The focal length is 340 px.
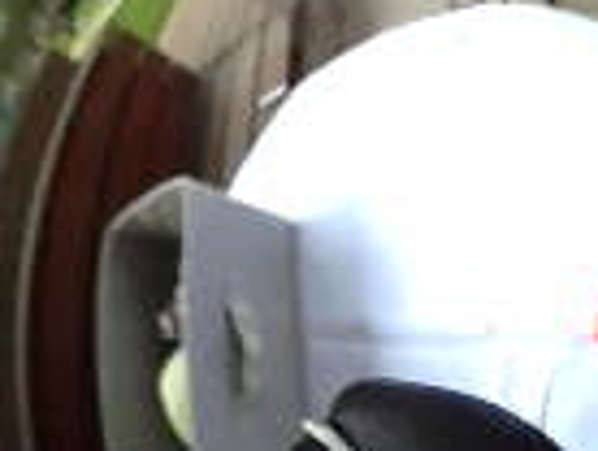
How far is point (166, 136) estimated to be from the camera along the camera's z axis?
1330mm

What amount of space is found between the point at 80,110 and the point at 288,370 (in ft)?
4.085

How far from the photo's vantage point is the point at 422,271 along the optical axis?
0.985ft

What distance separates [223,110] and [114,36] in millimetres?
633

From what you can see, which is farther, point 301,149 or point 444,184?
point 301,149

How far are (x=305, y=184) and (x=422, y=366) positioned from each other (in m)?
0.248

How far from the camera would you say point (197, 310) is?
0.902 ft

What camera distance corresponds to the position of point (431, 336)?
0.283 metres

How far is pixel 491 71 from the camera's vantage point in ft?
0.922

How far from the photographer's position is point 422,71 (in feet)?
1.091

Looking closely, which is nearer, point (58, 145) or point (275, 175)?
point (275, 175)

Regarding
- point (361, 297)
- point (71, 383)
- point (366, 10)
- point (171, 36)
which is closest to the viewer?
point (361, 297)

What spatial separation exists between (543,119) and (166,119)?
1393mm

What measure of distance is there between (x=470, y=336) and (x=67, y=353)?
1125 mm

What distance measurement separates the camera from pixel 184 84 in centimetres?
143.6

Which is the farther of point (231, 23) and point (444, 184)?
point (231, 23)

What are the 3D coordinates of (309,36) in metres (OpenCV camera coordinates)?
(0.030, -0.745, 1.210)

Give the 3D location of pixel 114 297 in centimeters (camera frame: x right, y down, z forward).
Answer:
(-25.5, 10.0, 43.3)

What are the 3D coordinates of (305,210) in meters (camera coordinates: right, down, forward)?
(0.008, -0.018, 0.407)

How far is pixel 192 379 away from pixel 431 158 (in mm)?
297

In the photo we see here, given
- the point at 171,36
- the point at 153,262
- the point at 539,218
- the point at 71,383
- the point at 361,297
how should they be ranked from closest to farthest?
1. the point at 539,218
2. the point at 361,297
3. the point at 153,262
4. the point at 71,383
5. the point at 171,36

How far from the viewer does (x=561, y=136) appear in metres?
0.233

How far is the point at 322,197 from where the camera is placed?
15.46 inches
